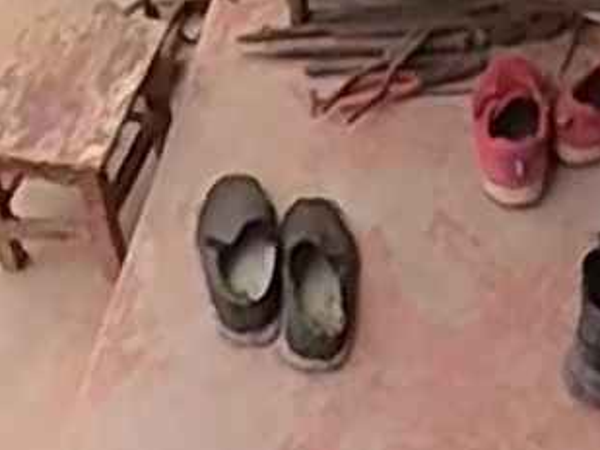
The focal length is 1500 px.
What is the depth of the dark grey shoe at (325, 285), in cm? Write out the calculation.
Opposite edges: (320, 196), (320, 371)
Physical span across the view ≈ 19.9 cm
Span in pixels = 371 - 196 = 175 px
Distance from the camera = focal length * physical span / span in pixels = 1500 * 19.9 / 175 = 170.6 cm
